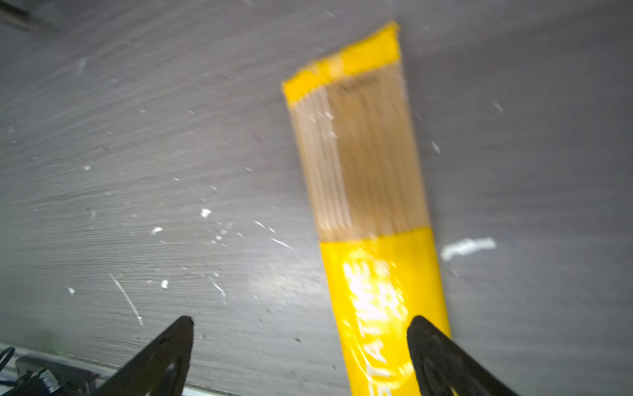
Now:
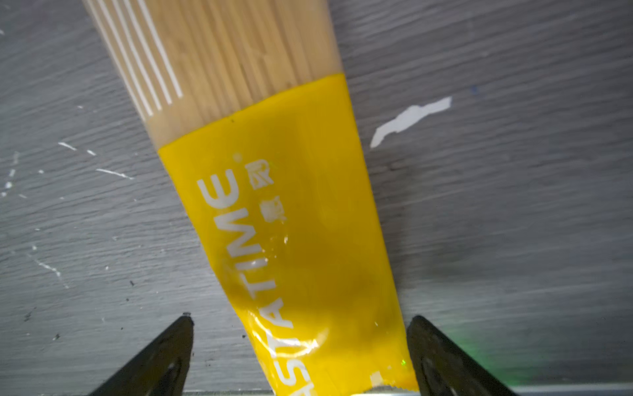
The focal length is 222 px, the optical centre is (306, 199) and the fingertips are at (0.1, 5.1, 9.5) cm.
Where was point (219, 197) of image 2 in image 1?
[356, 275]
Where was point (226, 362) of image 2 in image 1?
[316, 386]
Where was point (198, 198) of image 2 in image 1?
[343, 272]
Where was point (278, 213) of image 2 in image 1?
[389, 291]
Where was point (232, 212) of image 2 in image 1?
[362, 284]
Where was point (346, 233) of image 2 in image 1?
[426, 309]
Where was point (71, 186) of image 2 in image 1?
[254, 244]
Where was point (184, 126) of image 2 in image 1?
[344, 237]
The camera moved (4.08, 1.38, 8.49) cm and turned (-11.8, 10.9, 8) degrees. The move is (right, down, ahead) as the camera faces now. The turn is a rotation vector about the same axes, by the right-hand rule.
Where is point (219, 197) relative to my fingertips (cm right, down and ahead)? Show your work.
Match in image 1: (356, 275)
Lens distortion: small
With the camera's turn undone = (356, 275) rotated by (11.8, -10.9, -8) degrees = (318, 221)
Shift in x = 318 - 219 = 99 px
Pixels from centre = 318 - 306 = 12 px
Depth = (focal length · move right - pixels from centre · move ahead) / shift = (222 · 4.08 - 12 · 8.49) / 99 = (905.76 - 101.88) / 99 = 803.88 / 99 = 8.1 cm
Right of the camera = (x - centre x) · depth / focal length = (219 - 306) · 8.1 / 222 = -3.2 cm
Down from the camera = (y - centre y) · depth / focal length = (197 - 199) · 8.1 / 222 = -0.1 cm
Offset = (right, down, depth) - fingertips = (-3.2, -0.1, 8.1) - (0.1, 5.1, 9.5) = (-3.3, -5.2, -1.4) cm
If I closed now, would that point be between the fingertips? no
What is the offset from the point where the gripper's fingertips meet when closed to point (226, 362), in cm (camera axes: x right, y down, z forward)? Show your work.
Match in image 1: (316, 386)
Lens distortion: small
With the camera's turn undone = (316, 386) rotated by (11.8, -10.9, -8) degrees = (295, 319)
Shift in x = 295 - 226 = 69 px
Pixels from centre = 295 - 306 = -11 px
Depth = (focal length · move right - pixels from centre · move ahead) / shift = (222 · 4.08 - (-11) · 8.49) / 69 = (905.76 - (-93.39)) / 69 = 999.15 / 69 = 14.5 cm
Right of the camera ≈ -5.2 cm
Down from the camera ≈ 9.9 cm
Offset = (right, down, depth) - fingertips = (-5.2, 9.9, 14.5) - (0.1, 5.1, 9.5) = (-5.3, 4.8, 5.0) cm
If I closed now, would that point be between the fingertips? no
